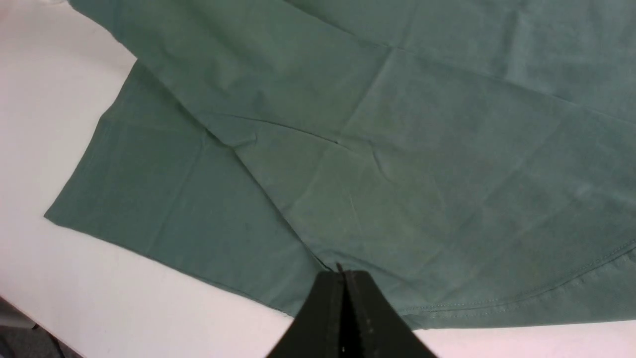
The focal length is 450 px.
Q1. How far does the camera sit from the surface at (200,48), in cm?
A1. About 52.1 cm

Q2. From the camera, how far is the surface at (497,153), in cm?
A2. About 32.9 cm

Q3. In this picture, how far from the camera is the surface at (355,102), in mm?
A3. About 401 mm

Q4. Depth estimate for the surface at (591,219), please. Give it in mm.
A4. About 287 mm

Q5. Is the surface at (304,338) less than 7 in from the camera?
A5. Yes

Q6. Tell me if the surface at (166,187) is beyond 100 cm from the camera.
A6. No

